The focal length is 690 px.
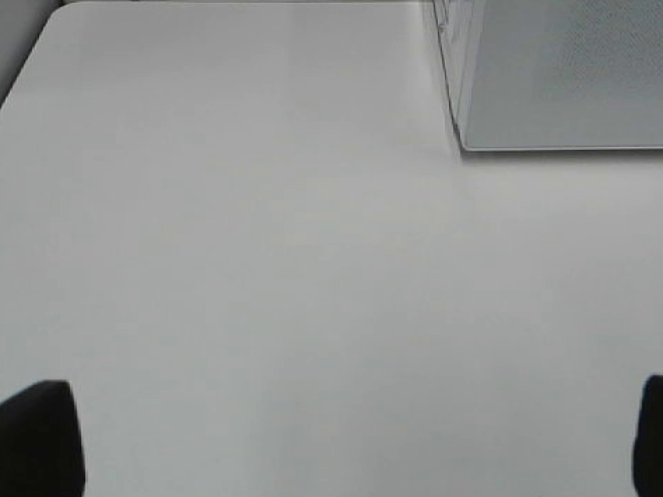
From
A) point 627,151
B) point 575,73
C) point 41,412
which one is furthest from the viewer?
point 627,151

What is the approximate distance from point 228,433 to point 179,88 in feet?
1.083

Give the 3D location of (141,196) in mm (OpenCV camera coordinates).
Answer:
(-136, -37, 503)

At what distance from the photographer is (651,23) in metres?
0.433

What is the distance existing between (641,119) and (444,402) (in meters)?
0.262

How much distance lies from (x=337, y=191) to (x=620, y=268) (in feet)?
0.653

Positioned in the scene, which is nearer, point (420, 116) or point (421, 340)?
point (421, 340)

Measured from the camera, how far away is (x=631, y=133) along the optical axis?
1.633 feet

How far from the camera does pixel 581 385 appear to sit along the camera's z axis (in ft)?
1.265

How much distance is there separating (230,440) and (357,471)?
7.0cm

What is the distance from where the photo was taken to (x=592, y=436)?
1.197 ft

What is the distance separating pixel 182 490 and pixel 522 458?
0.174m

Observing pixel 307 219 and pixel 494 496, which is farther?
pixel 307 219

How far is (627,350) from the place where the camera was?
40.1 cm

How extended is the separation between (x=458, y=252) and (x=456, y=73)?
14.0 cm

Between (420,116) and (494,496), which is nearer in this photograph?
(494,496)

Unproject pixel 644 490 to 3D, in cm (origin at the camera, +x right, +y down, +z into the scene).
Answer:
(5.4, 4.2, 11.7)

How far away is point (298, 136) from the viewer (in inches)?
21.48

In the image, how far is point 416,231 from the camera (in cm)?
47.2

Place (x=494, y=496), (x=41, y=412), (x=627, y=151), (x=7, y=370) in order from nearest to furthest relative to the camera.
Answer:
(x=41, y=412), (x=494, y=496), (x=7, y=370), (x=627, y=151)

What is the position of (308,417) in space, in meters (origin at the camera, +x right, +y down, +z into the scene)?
(-0.012, 0.092, 0.377)

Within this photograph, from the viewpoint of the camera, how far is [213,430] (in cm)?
37.4

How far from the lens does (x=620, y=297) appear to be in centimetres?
42.8
